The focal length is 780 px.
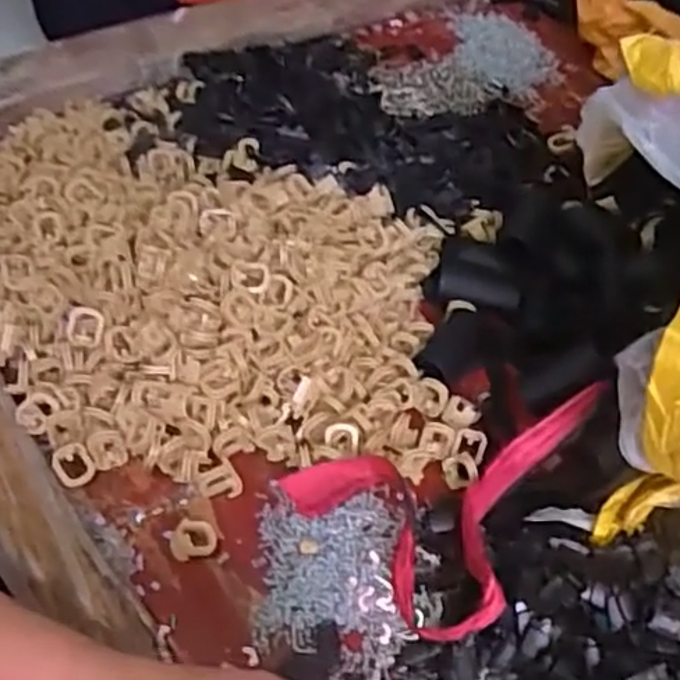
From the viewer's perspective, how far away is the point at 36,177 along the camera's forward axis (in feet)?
2.058

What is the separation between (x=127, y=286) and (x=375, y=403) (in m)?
0.184

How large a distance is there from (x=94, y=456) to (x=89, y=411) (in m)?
0.029

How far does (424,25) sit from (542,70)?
145mm

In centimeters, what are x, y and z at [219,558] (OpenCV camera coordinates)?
(-7.3, 13.2, 46.6)

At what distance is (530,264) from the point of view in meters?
0.594

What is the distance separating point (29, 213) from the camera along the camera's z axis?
0.604 meters

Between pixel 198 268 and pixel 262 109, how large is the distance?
0.217 metres

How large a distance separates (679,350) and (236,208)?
32.9cm

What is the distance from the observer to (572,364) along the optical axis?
534 millimetres

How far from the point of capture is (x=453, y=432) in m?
0.515

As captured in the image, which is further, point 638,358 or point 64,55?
point 64,55

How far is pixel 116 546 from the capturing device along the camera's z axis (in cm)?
46.6

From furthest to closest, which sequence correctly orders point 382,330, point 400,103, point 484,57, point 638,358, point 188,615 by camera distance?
1. point 484,57
2. point 400,103
3. point 382,330
4. point 188,615
5. point 638,358

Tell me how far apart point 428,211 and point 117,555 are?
34.8 cm

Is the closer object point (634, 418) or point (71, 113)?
point (634, 418)

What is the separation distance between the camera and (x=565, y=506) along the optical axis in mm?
477

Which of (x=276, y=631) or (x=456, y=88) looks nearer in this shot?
(x=276, y=631)

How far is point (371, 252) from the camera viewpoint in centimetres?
59.7

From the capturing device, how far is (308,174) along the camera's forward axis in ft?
2.106

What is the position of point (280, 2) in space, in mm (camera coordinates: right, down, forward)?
(-57, -332, 825)

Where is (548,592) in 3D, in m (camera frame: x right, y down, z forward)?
(0.120, 0.145, 0.433)

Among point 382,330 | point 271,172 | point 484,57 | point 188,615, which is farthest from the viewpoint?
point 484,57
